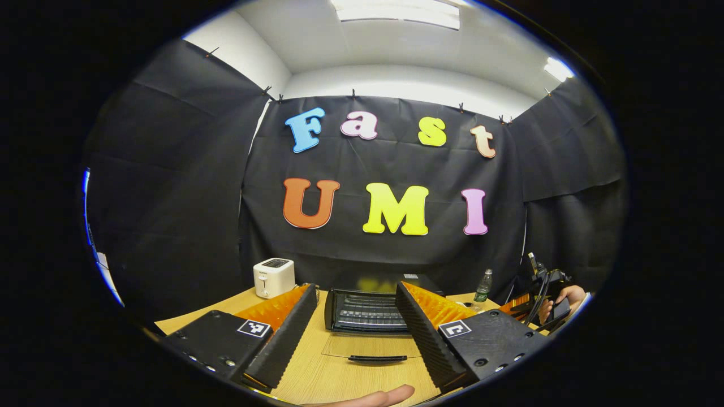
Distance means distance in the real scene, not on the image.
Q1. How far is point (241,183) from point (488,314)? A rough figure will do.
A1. 44 inches

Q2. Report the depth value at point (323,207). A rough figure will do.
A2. 36 inches

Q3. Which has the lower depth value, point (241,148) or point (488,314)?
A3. point (488,314)

